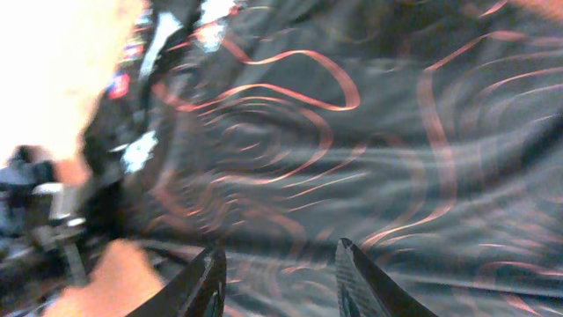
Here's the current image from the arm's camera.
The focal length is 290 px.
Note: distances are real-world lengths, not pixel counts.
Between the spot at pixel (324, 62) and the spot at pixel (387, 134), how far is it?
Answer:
About 3.6 in, straight-line.
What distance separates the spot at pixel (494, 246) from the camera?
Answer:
8.4 in.
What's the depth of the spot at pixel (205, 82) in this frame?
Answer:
Somewhere near 13.6 in.
